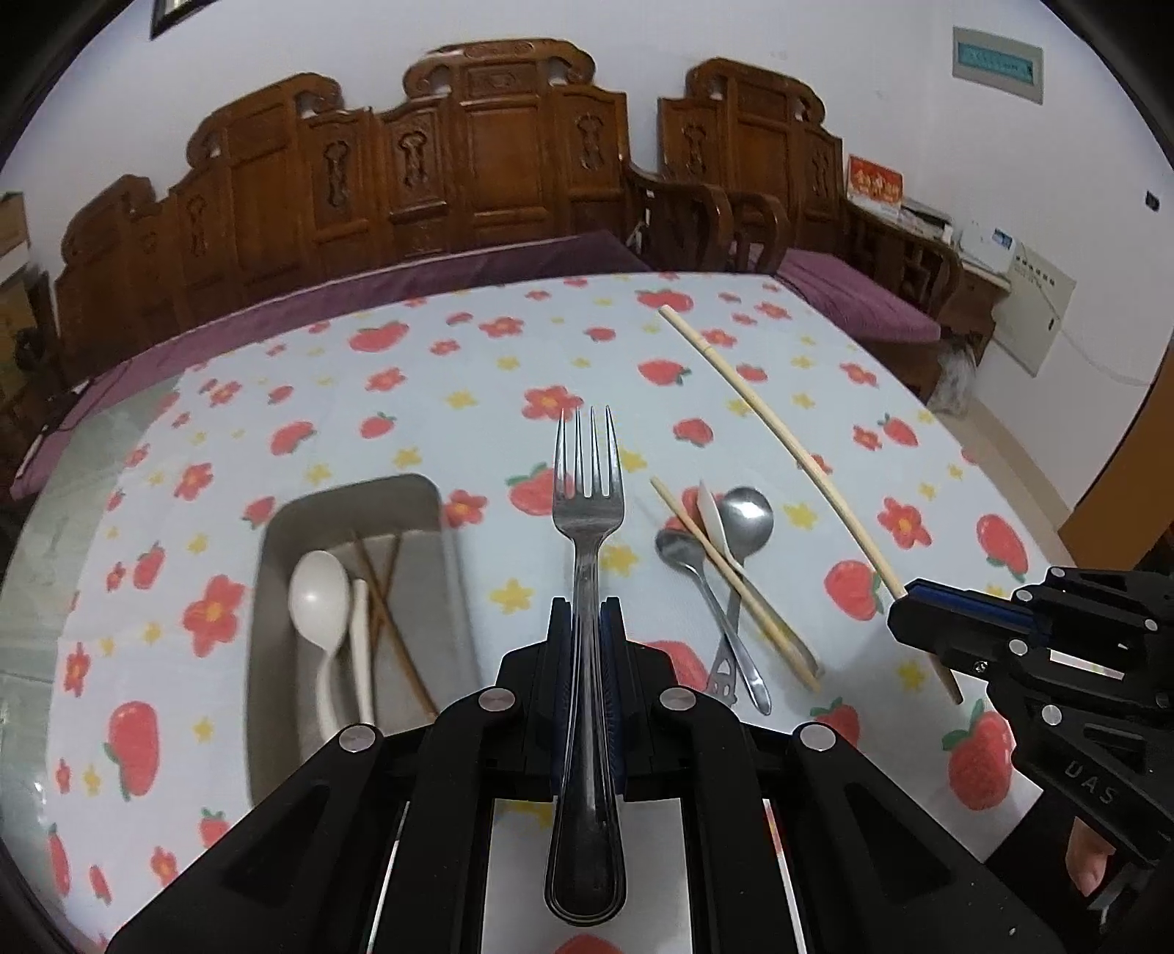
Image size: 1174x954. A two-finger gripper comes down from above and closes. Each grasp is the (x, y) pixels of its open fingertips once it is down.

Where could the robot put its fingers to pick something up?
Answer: [[699, 563], [736, 548]]

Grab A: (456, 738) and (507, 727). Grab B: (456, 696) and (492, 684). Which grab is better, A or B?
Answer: B

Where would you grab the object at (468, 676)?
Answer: [[445, 674], [494, 665]]

